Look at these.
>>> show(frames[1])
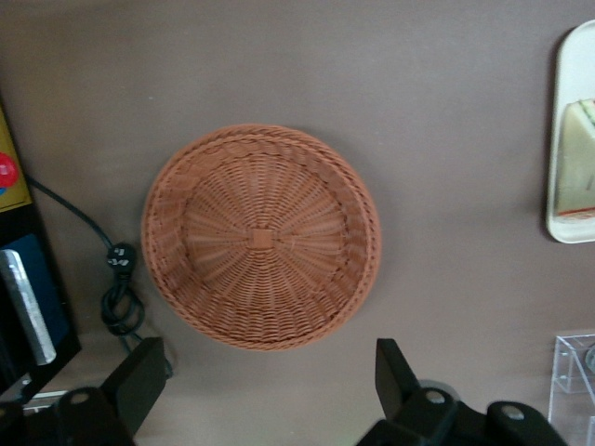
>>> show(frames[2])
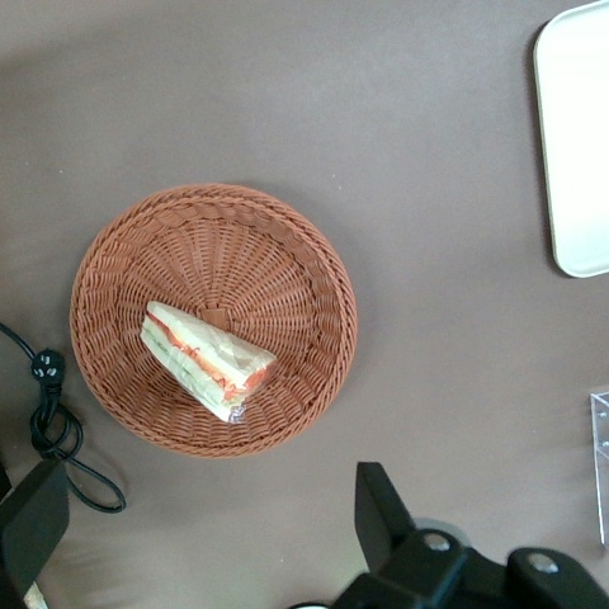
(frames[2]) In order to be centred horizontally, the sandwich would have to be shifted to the right.
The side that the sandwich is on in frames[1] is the right.
